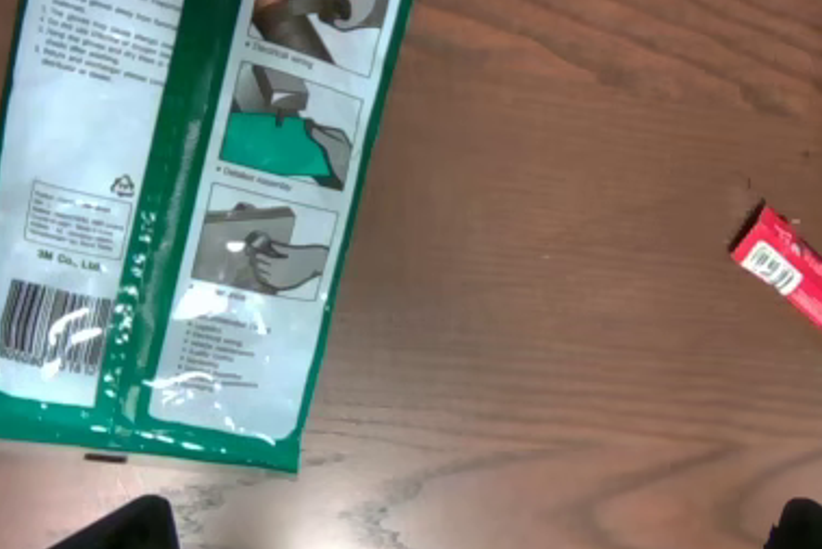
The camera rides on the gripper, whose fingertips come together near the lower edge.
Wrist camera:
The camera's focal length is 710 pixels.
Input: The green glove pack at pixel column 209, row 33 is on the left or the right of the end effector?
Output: left
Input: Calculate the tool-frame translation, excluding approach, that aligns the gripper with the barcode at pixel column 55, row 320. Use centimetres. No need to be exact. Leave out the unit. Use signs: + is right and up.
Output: [-16, -6]
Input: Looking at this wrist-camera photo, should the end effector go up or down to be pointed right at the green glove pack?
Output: up
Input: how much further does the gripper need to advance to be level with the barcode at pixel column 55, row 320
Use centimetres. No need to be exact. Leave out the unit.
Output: 16
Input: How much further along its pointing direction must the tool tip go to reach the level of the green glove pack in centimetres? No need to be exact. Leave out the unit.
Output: 20
